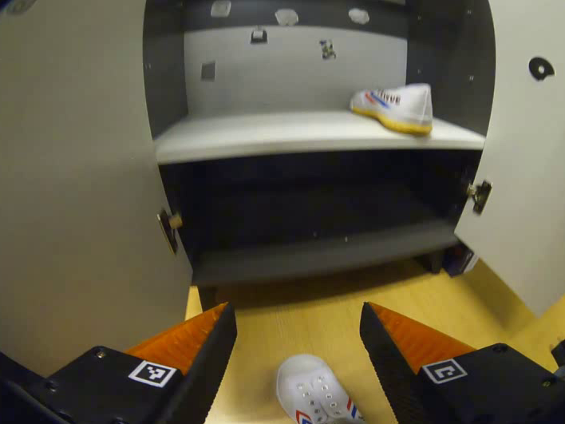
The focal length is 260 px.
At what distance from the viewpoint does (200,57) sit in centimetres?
40.2

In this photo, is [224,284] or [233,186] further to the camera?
[233,186]

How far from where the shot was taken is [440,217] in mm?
427

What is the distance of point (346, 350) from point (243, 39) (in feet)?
2.148

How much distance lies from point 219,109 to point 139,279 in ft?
1.382

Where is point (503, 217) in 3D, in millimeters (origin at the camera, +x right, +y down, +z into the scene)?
(323, 14, 272)

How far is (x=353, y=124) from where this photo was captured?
13.09 inches

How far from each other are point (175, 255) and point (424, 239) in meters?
0.377

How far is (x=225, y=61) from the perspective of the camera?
0.417m

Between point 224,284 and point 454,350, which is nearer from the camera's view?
point 454,350

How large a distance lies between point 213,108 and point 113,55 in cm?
36.3

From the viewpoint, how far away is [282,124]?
32.8cm

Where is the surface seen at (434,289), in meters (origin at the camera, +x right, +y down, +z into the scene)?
(0.292, 0.175, 0.412)

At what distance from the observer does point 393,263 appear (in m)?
0.487

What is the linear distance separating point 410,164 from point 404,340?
1.695 ft

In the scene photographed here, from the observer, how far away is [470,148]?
326 millimetres

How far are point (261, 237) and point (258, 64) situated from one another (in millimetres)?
381

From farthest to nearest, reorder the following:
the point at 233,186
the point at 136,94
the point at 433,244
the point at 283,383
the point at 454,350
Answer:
the point at 233,186
the point at 433,244
the point at 283,383
the point at 136,94
the point at 454,350

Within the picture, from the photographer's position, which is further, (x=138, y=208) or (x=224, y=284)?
(x=224, y=284)

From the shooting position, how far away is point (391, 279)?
452 millimetres

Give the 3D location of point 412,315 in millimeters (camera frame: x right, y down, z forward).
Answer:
(223, 208, 368)

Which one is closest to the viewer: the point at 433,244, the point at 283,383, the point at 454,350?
the point at 454,350

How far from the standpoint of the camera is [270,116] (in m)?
0.383
